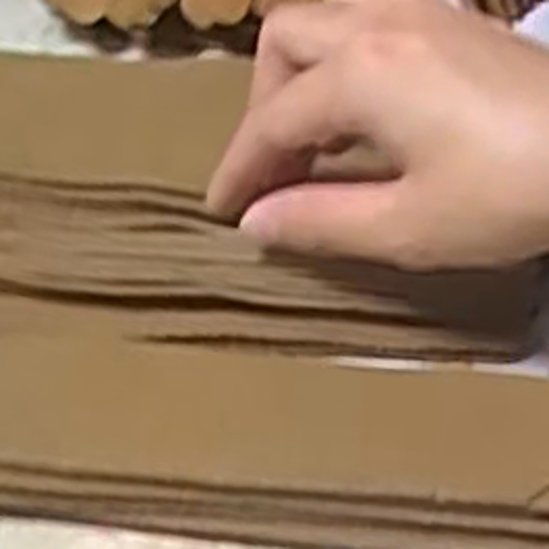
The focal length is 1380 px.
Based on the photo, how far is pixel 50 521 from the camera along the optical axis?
1.263 ft

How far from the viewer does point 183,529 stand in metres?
0.372

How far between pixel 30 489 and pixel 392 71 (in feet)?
0.483

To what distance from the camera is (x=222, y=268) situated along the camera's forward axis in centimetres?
40.6

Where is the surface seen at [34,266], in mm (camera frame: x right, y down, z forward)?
(-72, -3, 422)

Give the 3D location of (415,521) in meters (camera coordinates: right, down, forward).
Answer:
(0.036, 0.062, 0.349)

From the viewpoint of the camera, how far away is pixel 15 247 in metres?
0.427

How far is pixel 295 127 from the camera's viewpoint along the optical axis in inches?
14.51

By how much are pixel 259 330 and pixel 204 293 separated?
2.0 cm

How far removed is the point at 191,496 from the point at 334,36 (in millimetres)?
129

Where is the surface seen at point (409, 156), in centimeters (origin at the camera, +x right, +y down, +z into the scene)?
(3.4, -3.0, 35.0)

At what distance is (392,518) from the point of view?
0.351m

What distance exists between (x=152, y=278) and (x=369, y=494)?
0.337 feet

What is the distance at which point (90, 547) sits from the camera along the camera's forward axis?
378 mm

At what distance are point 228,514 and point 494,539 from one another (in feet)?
0.226

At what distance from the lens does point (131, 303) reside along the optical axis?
410mm

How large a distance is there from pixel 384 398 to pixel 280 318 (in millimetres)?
53

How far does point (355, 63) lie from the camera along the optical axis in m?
0.349
